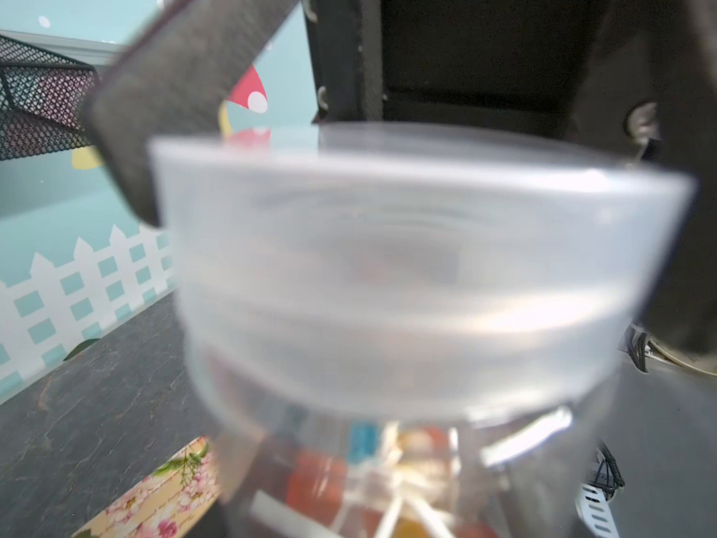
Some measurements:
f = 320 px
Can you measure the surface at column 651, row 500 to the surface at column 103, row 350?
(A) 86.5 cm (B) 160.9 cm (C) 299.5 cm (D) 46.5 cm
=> A
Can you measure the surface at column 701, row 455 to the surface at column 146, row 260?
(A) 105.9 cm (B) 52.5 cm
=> A
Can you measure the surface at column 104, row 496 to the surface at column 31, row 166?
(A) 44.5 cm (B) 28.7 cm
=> A
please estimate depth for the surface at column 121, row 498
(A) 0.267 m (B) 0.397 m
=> B
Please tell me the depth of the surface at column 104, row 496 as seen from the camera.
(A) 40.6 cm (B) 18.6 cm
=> A
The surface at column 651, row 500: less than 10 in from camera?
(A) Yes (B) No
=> B
